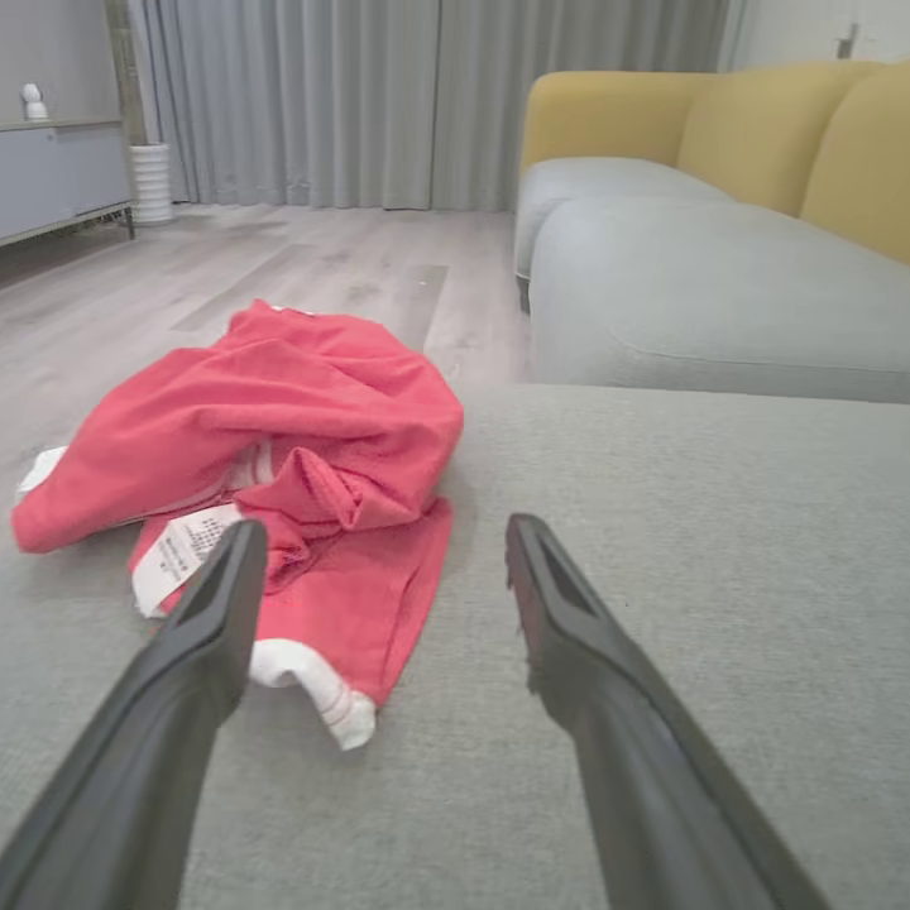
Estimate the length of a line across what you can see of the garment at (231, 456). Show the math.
Real size ~ 19.1 cm
Edges: (119, 387), (437, 582)
Size in pixels = sqrt((437 - 119)**2 + (582 - 387)**2) = 373 px
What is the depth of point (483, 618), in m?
0.262
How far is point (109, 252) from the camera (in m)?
2.617
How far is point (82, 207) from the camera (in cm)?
246.8
